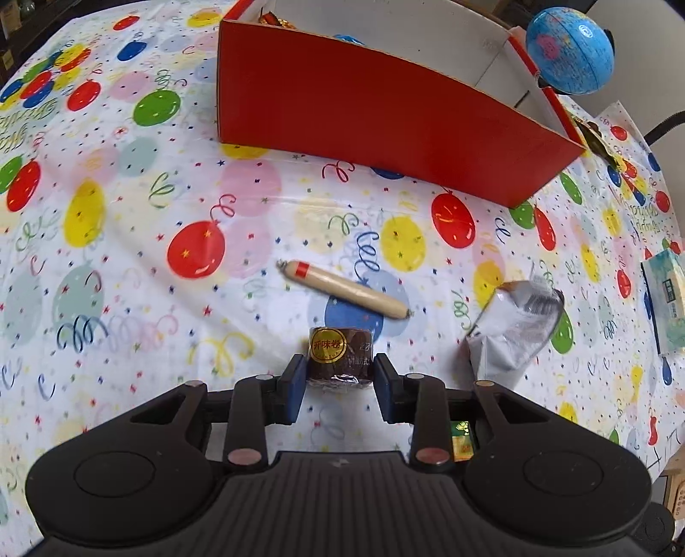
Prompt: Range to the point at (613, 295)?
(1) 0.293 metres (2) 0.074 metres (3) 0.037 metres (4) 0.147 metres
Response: (1)

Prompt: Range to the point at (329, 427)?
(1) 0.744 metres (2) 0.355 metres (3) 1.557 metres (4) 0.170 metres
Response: (4)

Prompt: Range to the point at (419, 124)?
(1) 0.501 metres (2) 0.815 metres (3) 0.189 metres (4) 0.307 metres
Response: (3)

